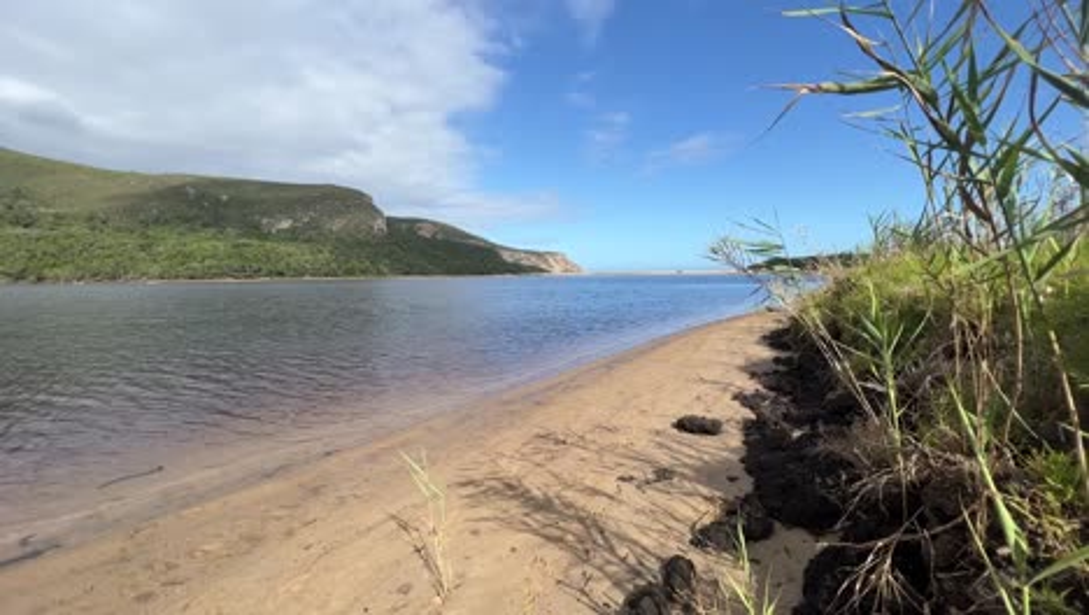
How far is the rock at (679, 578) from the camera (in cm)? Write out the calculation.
Edges: (679, 554), (679, 601)
Actual size ≈ 26.0 cm
Apparent size = 601 − 554 = 47 px
Focal length ≈ 670 px
Depth = focal length × actual size / apparent size = 670 × 26.0 / 47 = 370.6 cm
